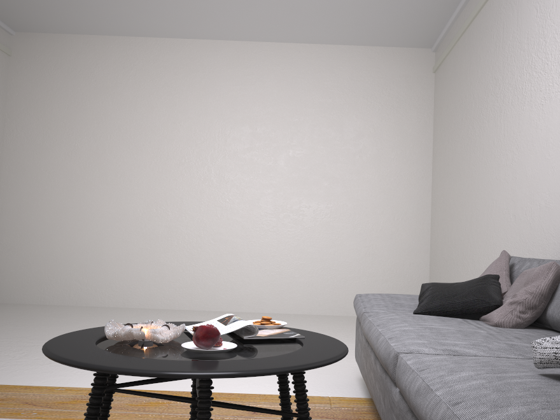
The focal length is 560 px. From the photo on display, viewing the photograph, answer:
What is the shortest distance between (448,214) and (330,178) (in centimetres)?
151

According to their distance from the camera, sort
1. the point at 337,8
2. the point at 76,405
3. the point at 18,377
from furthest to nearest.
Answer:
the point at 337,8, the point at 18,377, the point at 76,405

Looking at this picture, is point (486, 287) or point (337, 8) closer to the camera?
point (486, 287)

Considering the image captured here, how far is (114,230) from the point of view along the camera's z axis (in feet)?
22.0

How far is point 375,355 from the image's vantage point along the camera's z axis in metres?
2.40

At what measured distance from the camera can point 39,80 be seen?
6879 millimetres

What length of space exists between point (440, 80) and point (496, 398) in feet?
18.6

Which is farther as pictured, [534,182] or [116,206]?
[116,206]

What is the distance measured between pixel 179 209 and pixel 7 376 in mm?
3654

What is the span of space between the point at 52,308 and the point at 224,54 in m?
3.51

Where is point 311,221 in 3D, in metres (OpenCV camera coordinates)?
(0.37, 0.13, 6.62)

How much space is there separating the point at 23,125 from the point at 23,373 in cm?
439

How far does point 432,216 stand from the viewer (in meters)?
6.48

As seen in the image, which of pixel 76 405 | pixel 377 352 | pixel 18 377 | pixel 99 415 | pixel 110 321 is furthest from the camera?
pixel 18 377

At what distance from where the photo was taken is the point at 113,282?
21.9 ft

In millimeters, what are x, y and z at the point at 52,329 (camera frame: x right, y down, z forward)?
(-1913, 1012, 4844)

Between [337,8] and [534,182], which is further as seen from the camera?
[337,8]

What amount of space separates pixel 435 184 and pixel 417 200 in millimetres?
304

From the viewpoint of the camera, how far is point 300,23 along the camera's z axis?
20.3 feet

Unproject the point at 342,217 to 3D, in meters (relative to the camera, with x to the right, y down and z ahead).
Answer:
(0.74, 0.09, 6.60)

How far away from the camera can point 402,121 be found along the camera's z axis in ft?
21.8

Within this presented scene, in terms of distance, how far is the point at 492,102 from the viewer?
447cm

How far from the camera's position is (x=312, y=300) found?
21.5 ft
